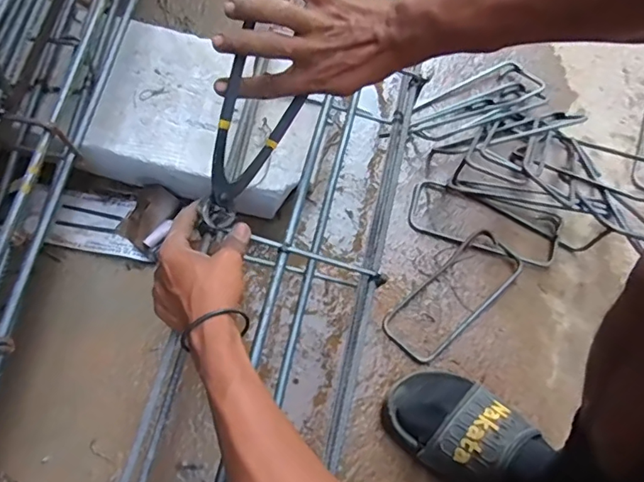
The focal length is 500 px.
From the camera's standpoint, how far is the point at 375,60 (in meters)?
0.43

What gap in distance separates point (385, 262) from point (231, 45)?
330mm

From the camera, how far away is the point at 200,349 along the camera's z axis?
0.37 meters

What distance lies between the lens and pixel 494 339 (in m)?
0.62

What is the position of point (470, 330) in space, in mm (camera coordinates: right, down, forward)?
(180, 111, 620)

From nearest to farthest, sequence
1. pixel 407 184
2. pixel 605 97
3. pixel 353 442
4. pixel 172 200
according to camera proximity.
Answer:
1. pixel 353 442
2. pixel 172 200
3. pixel 407 184
4. pixel 605 97

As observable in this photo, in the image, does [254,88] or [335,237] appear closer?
[254,88]

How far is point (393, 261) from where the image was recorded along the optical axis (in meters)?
0.64

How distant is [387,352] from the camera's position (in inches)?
23.50

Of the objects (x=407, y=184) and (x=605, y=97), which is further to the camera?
(x=605, y=97)

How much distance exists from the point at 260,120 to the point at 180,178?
0.12 meters

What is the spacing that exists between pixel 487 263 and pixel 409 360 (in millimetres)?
165

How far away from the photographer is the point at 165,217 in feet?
1.98

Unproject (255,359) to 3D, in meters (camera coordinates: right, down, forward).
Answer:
(-0.060, 0.106, 0.436)

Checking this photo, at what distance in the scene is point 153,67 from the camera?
623 mm

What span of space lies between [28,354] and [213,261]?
0.31 m

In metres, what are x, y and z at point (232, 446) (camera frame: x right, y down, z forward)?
(-0.059, 0.135, 0.313)

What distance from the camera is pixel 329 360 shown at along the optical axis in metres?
0.58

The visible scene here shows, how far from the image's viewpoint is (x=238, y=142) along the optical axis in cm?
58.8

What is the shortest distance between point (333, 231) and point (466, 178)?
196 mm

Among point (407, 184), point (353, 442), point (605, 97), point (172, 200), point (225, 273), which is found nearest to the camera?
point (225, 273)

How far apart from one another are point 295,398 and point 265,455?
0.26 metres

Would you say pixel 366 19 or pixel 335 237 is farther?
pixel 335 237
